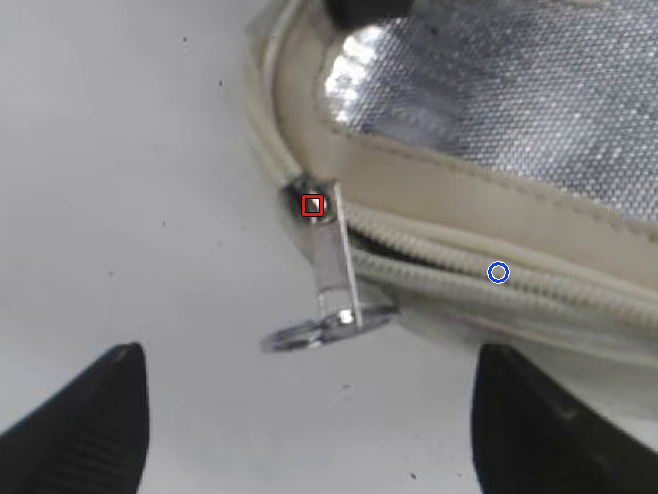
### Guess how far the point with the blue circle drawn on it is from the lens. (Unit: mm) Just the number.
114

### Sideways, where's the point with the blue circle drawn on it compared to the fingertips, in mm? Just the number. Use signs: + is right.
34

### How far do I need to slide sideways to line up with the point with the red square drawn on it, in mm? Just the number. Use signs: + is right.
1

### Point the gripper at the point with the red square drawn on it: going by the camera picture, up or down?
up

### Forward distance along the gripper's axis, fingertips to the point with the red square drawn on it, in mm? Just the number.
16

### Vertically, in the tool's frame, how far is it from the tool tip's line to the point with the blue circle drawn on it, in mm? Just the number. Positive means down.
-26

